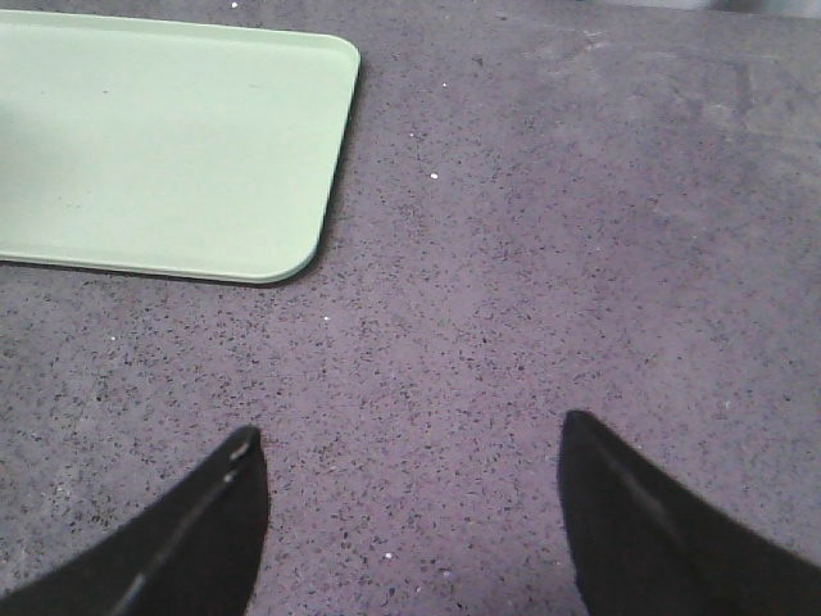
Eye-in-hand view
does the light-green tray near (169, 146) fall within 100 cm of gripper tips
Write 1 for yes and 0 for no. 1
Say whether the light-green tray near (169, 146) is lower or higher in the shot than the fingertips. higher
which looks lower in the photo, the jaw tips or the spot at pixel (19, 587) the spot at pixel (19, 587)
